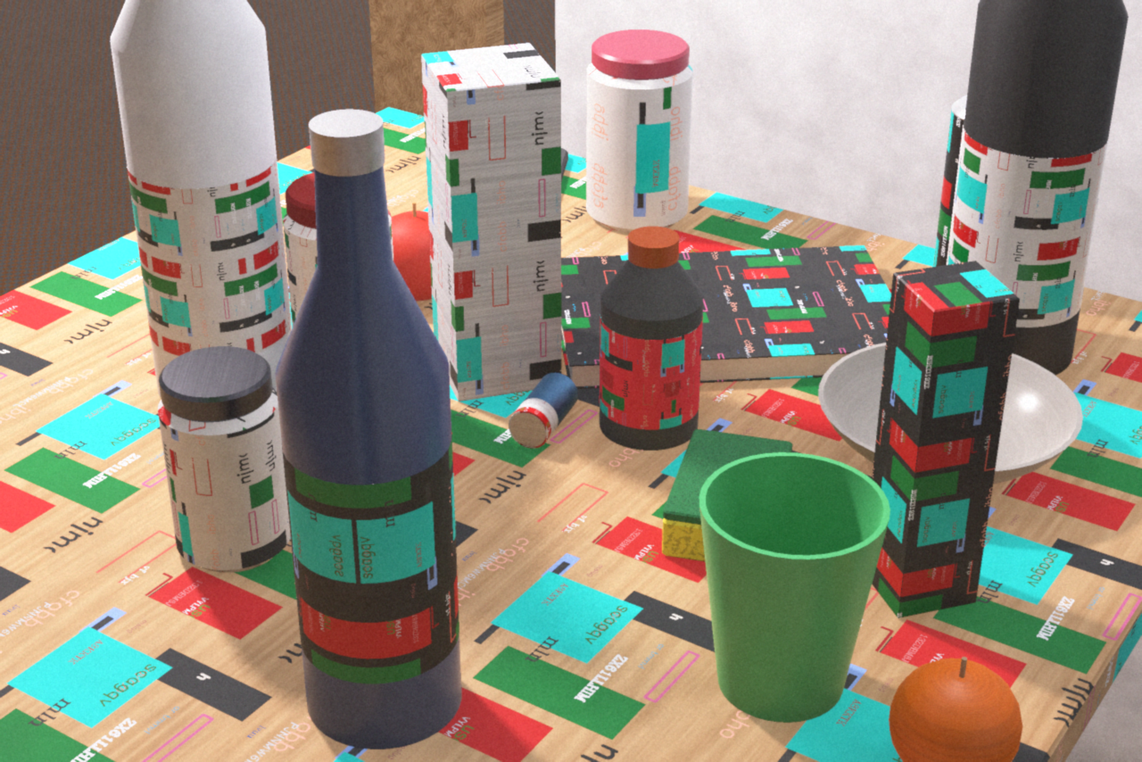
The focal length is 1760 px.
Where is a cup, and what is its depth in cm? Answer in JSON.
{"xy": [786, 598], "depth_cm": 80.0}
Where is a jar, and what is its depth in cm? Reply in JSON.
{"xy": [223, 459], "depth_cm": 91.2}
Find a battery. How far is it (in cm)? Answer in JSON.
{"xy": [543, 410], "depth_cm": 105.6}
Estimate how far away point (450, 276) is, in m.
1.077
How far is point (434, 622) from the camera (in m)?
0.812
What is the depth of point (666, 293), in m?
1.020
